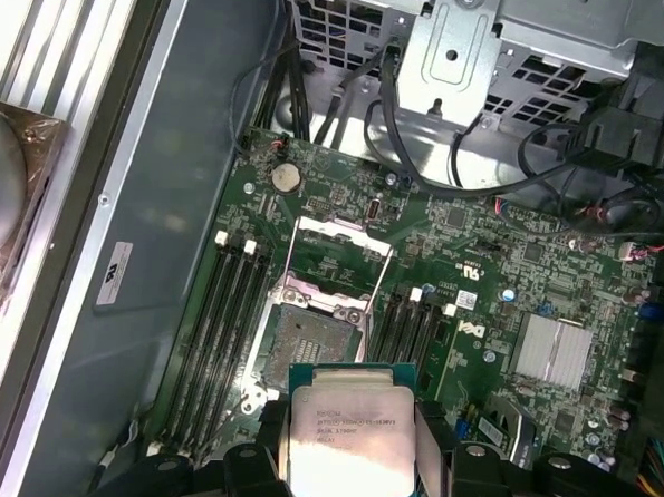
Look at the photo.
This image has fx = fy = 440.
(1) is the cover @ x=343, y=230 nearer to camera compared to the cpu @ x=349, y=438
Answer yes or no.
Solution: no
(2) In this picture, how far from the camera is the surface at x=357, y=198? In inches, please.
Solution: 12.3in
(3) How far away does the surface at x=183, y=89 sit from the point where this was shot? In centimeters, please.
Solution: 19.8cm
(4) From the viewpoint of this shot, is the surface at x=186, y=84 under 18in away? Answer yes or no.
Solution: yes
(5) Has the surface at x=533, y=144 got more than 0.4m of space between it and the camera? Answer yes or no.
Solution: no
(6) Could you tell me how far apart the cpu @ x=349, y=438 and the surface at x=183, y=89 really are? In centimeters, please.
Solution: 16.2cm
